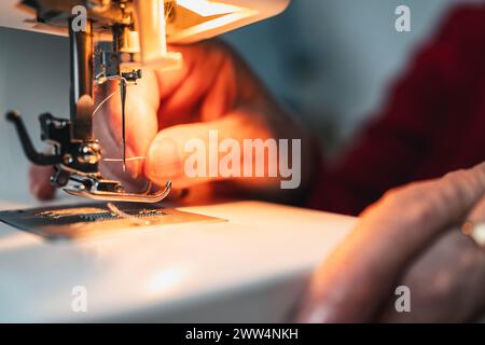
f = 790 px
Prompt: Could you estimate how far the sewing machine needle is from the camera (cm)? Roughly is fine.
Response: 24

